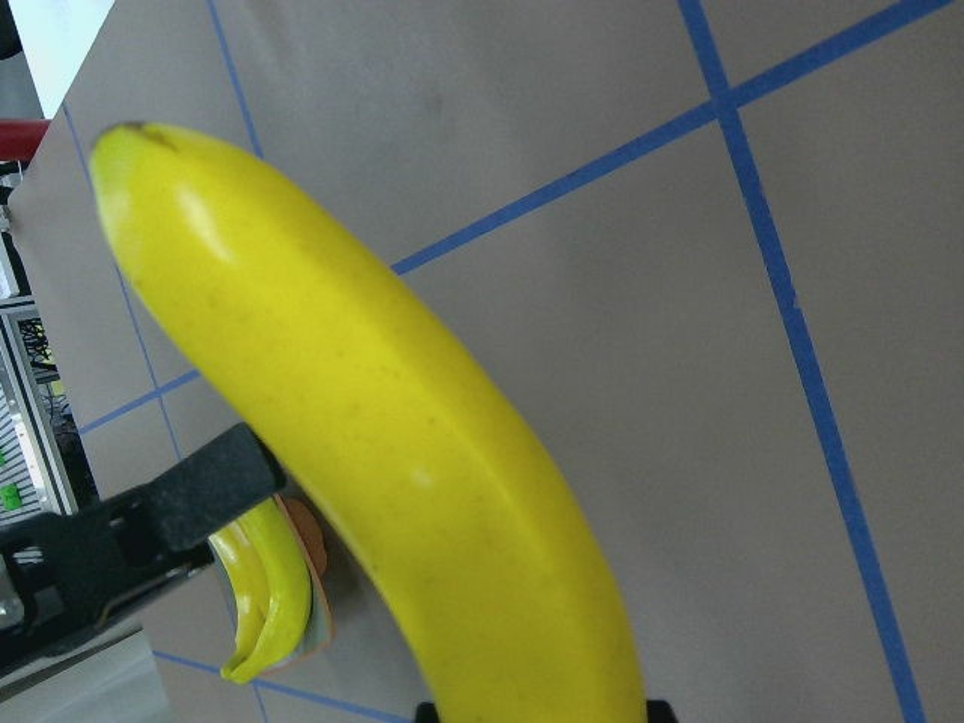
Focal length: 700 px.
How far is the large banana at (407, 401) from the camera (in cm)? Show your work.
True span ~ 4.0 cm
Edge pixels: (299, 479), (471, 357)
Span in pixels = sqrt((471 - 299)**2 + (479 - 357)**2) = 211 px
Distance from the camera = focal length * true span / span in pixels = 700 * 4.0 / 211 = 13.3 cm
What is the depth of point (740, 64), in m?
0.33
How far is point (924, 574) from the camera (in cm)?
32.2
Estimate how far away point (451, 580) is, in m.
0.12
